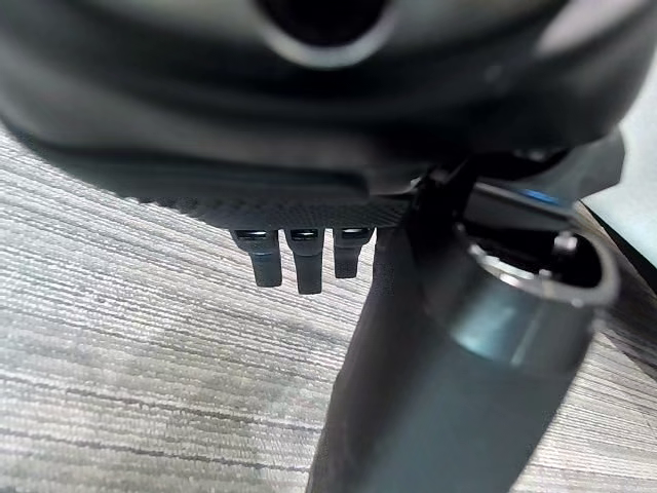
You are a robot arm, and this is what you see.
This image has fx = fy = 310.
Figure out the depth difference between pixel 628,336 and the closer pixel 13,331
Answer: 27.3 centimetres
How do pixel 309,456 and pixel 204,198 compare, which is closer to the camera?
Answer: pixel 204,198
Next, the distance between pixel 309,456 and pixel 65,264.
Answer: 17.6 centimetres
